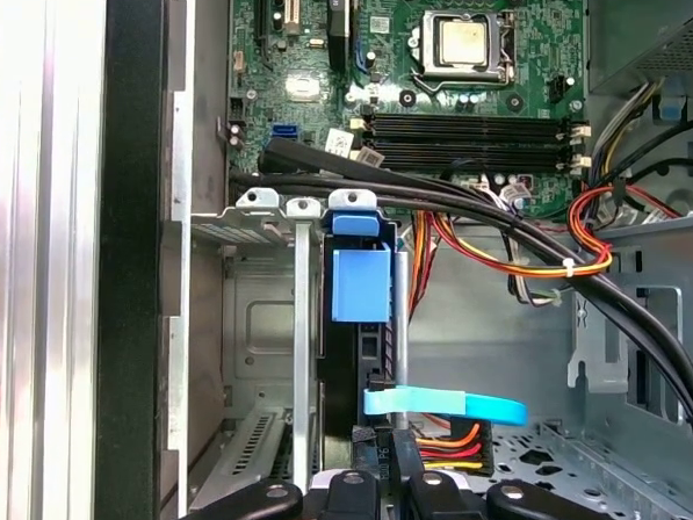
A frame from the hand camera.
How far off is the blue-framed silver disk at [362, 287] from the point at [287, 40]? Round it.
approximately 9 inches
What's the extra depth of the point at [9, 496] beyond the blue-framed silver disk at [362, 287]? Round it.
approximately 6 inches
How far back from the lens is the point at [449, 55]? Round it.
approximately 12 inches
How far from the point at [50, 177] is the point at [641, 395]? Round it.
approximately 17 inches
